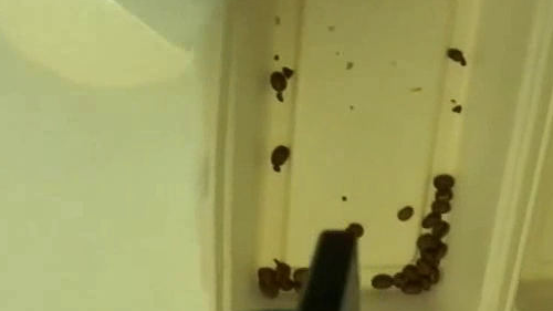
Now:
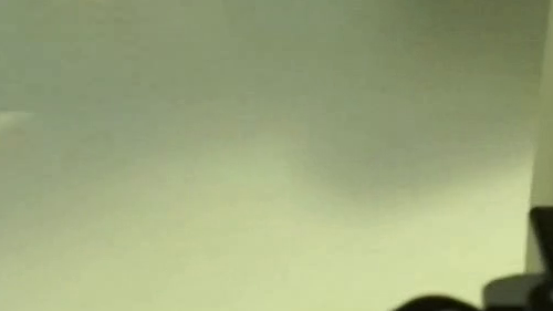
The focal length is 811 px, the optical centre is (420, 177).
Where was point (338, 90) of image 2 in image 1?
[32, 114]
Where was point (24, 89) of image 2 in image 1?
out of view
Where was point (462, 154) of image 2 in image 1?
[133, 174]
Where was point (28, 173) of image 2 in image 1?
out of view
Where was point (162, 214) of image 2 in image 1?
out of view
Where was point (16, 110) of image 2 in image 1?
out of view
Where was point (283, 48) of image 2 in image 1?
out of view
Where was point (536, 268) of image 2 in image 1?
on the gripper
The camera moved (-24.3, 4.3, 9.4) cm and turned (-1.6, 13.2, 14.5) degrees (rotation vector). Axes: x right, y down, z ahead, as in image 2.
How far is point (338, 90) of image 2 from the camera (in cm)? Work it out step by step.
Match in image 1: (32, 114)
Lens distortion: small
Without the rotation = (32, 114) rotated by (1.6, -13.2, -14.5) degrees = (-237, 221)
Shift in x = -237 - 338 = -575 px
Pixels from centre = -237 - 420 = -657 px
Depth = (focal length * move right - pixels from centre * move ahead) / shift = (811 * (-24.3) - (-657) * 9.4) / (-575) = (-19707.3 - (-6175.8)) / (-575) = -13531.5 / (-575) = 23.5 cm
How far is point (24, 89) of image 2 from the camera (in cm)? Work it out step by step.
Match in image 1: out of view, so can't triangulate
Depth: about 18.8 cm
